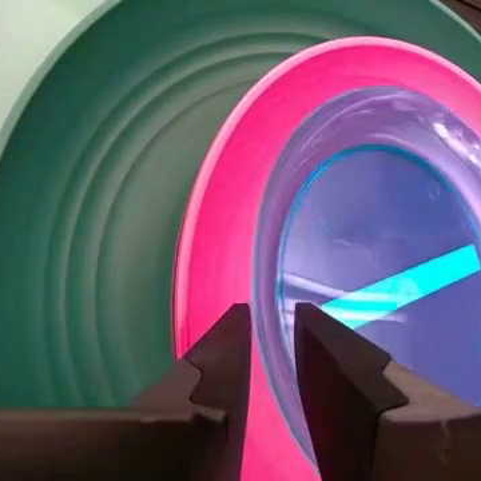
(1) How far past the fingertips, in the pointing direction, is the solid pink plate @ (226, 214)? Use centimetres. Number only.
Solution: 3.5
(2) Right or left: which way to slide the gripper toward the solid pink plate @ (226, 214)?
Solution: left
